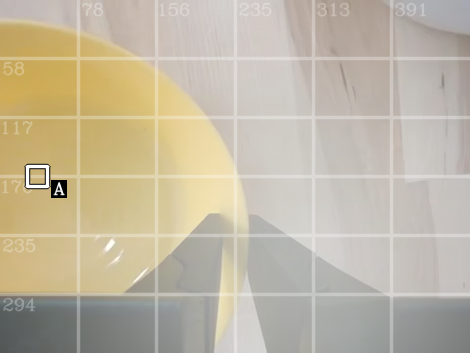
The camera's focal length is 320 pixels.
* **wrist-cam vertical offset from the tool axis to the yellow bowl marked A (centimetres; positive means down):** -1.2
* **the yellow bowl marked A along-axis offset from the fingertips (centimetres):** 2.5
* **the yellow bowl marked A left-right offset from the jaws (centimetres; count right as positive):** -7.9
